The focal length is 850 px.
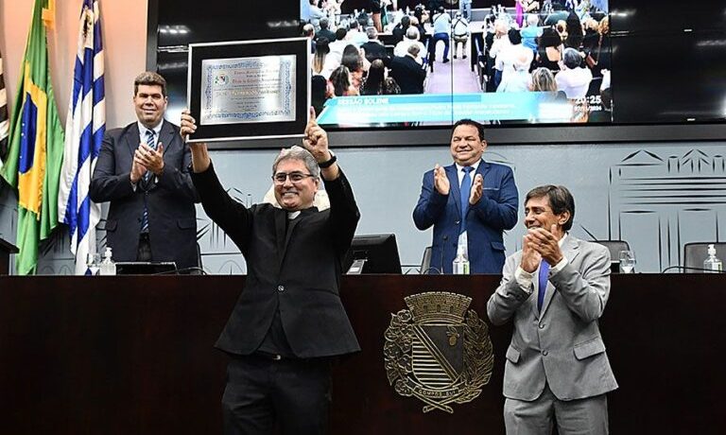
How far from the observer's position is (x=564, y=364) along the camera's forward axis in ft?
9.59

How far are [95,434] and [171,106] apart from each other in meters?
3.35

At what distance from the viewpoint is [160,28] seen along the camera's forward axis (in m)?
6.41

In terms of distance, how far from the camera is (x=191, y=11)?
645 cm

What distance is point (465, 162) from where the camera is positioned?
4.18m

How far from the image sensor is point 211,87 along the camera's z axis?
3.03 metres

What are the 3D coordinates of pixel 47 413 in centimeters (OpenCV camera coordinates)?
(-130, 81, 351)

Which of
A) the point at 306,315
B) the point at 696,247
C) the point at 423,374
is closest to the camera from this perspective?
the point at 306,315

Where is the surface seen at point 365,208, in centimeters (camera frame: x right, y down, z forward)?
(2, -6, 614)

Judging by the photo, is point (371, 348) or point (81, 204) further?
point (81, 204)

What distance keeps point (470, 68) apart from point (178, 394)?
3.51 metres

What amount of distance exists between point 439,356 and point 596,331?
632mm

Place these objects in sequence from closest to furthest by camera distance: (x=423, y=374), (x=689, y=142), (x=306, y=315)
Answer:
(x=306, y=315) → (x=423, y=374) → (x=689, y=142)

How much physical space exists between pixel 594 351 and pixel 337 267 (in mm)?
934

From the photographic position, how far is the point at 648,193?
19.3 feet

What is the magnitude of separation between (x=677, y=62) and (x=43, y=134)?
180 inches

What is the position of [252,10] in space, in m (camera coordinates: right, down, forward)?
(-0.83, -1.56, 6.40)

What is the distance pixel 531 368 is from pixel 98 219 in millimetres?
4073

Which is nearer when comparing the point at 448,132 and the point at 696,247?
the point at 696,247

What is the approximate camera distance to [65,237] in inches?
248

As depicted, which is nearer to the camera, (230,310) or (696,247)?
(230,310)

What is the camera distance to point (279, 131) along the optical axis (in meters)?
2.93

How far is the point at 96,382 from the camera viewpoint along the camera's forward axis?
349cm
